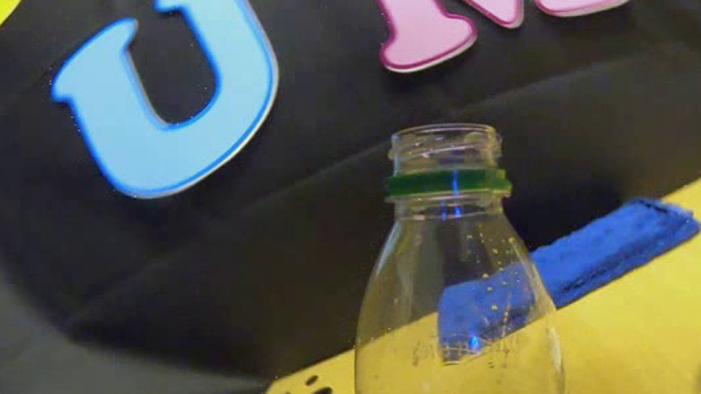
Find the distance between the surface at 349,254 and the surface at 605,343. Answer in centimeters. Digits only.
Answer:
32
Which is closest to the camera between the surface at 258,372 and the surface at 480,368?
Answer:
surface at 480,368
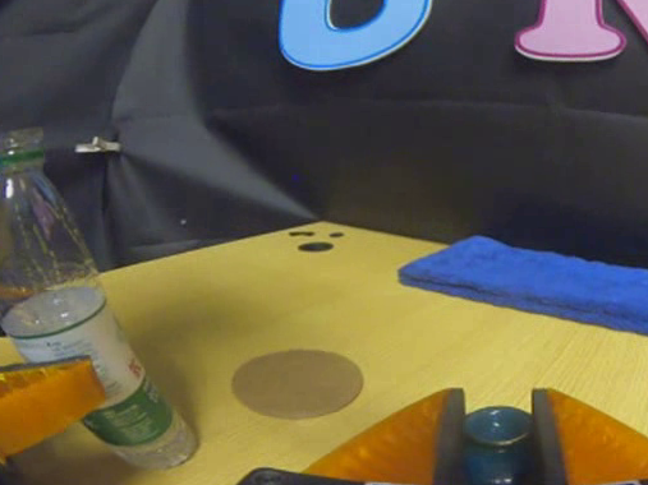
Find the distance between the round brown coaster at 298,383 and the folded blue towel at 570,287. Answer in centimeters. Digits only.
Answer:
30
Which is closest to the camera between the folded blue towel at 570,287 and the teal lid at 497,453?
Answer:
teal lid
